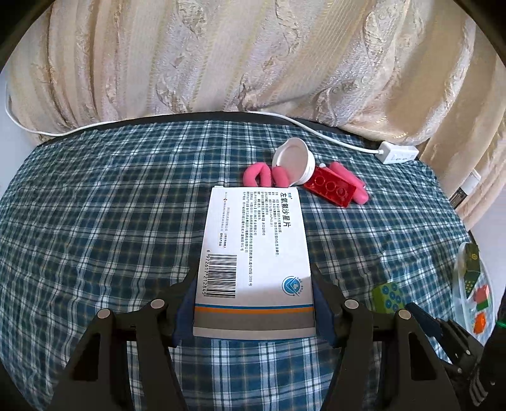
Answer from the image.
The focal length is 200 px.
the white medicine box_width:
6 centimeters.
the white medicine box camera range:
11 centimeters.
